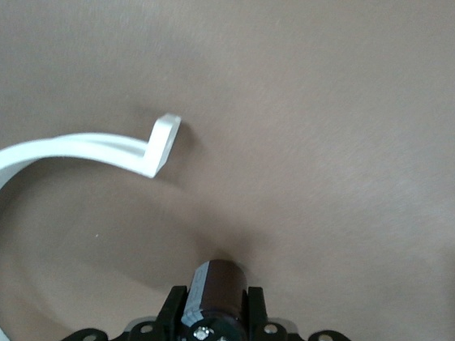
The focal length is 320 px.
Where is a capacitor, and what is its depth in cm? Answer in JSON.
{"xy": [214, 312], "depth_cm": 12.2}
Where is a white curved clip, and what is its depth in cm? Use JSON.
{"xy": [55, 149], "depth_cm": 13.5}
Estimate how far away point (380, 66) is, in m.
0.143
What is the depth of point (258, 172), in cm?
15.5
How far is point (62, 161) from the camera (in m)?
0.154
